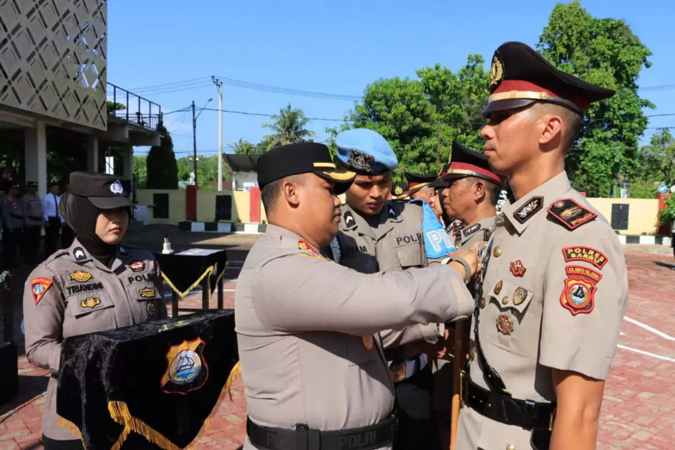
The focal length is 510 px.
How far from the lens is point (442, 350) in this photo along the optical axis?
243 centimetres

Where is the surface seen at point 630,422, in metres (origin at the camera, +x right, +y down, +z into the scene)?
(2.59, 1.75, 4.54)

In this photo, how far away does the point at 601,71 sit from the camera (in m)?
30.5

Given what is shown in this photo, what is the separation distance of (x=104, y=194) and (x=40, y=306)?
0.65 meters

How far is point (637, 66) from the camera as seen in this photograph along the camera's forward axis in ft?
103

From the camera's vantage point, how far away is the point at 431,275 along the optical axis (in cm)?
154

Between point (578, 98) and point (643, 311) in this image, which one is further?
point (643, 311)

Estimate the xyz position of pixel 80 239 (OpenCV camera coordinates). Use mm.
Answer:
(-1393, 80, 2783)

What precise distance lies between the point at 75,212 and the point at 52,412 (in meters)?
1.01

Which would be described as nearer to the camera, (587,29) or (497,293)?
(497,293)

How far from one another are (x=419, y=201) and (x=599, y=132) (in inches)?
1282

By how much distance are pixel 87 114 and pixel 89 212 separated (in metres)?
16.4

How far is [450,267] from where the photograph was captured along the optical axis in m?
1.62

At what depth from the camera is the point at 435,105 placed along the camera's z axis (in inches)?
1334

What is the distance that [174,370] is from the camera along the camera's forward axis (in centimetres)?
270

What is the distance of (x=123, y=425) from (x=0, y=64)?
13.4 m

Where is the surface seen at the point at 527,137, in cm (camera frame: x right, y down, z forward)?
(64, -29, 172)

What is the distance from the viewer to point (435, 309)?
4.96 feet

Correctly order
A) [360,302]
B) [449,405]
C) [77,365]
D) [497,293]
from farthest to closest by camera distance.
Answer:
1. [449,405]
2. [77,365]
3. [497,293]
4. [360,302]

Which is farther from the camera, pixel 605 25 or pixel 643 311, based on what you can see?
pixel 605 25

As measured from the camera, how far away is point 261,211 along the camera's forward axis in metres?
26.8

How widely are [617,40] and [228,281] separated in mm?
31664

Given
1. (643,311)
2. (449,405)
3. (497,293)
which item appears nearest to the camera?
(497,293)
